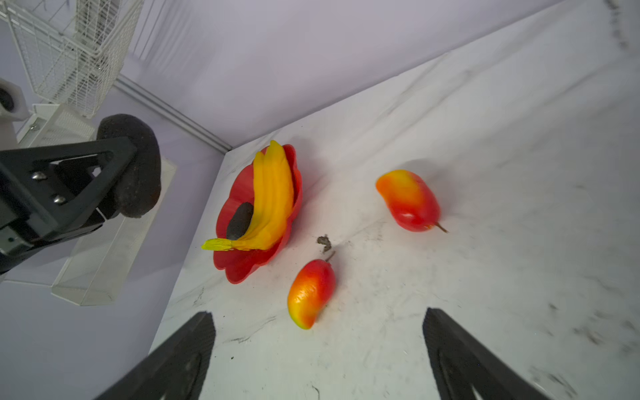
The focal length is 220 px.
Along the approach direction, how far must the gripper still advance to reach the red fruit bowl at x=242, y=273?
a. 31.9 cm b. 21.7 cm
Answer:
b. 21.7 cm
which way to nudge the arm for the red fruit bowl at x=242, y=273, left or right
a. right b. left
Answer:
b. left
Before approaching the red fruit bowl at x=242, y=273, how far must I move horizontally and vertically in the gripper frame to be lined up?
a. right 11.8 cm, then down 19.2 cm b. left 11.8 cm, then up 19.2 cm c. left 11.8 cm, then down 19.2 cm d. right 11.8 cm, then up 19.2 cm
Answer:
c. left 11.8 cm, then down 19.2 cm
